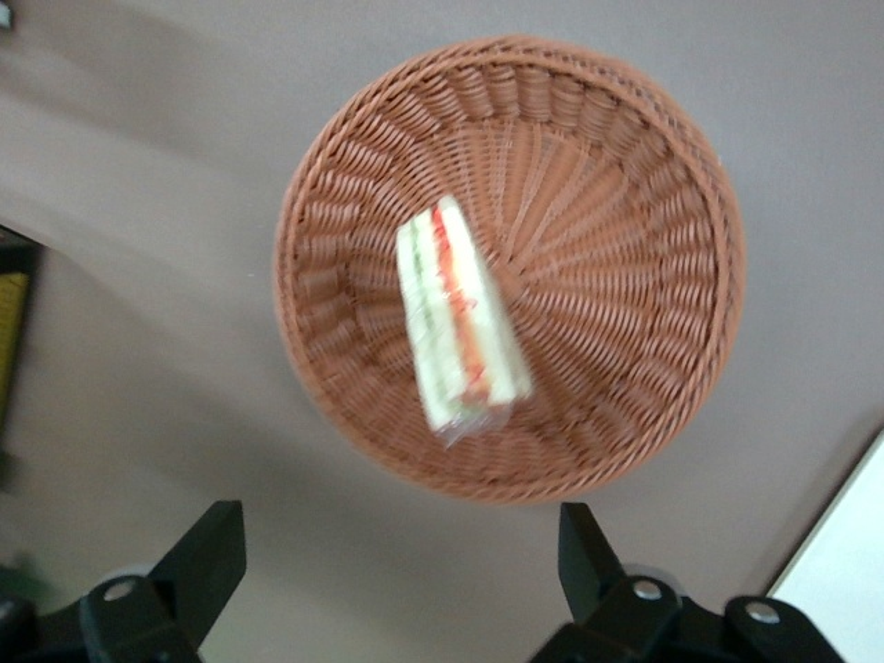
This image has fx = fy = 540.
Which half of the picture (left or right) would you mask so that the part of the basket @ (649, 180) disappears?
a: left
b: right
b
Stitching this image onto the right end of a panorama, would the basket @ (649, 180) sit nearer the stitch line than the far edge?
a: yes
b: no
b
